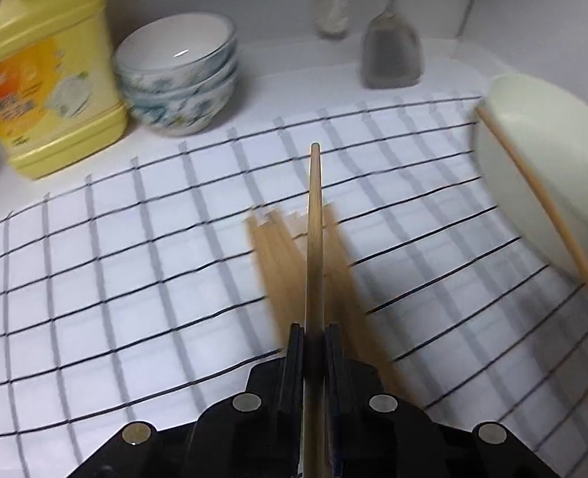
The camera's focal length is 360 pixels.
depth at the spot at [423, 458]: 6 cm.
the spot at [564, 164] z-depth: 33 cm.
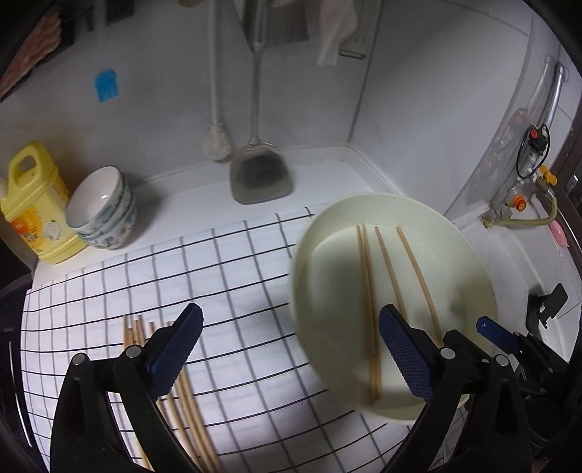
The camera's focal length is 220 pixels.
depth at the spot at [191, 156]: 34 cm.
the spot at [150, 344] z-depth: 7 cm.
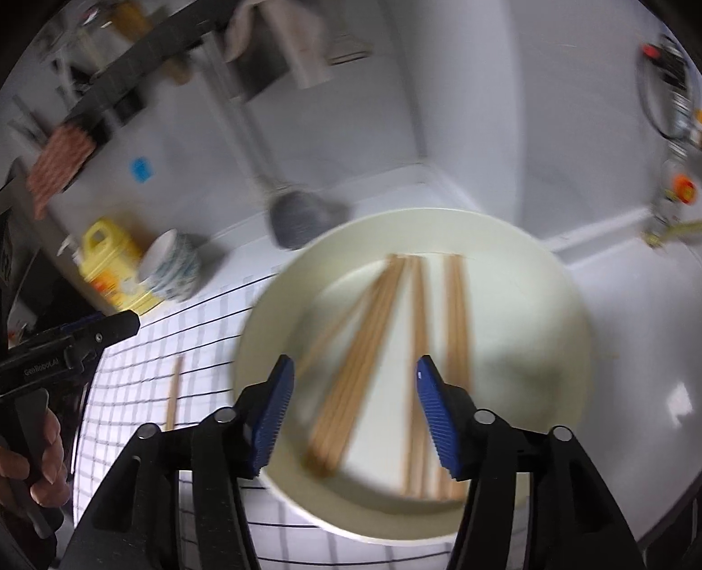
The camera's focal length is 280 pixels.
depth at the spot at [472, 113]: 22 cm.
the spot at [553, 490] z-depth: 4 cm.
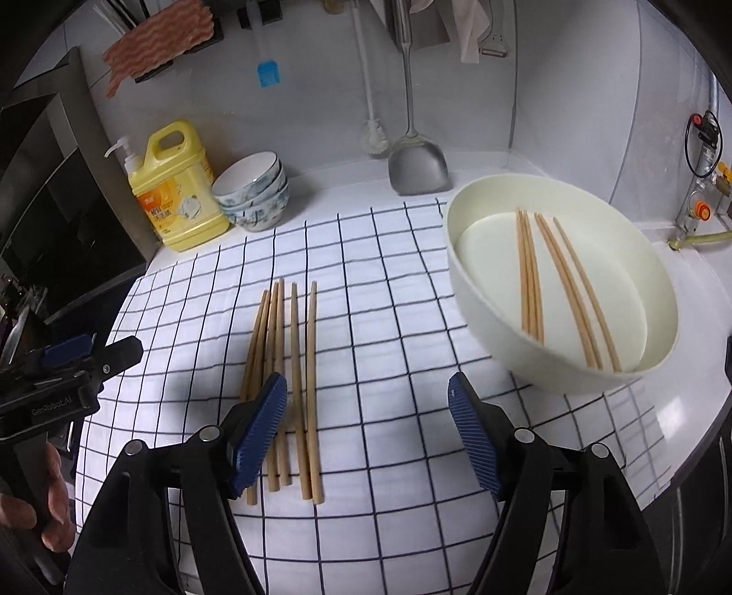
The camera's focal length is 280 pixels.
depth at the spot at [389, 118]: 39 cm.
the spot at [547, 452] z-depth: 6 cm.
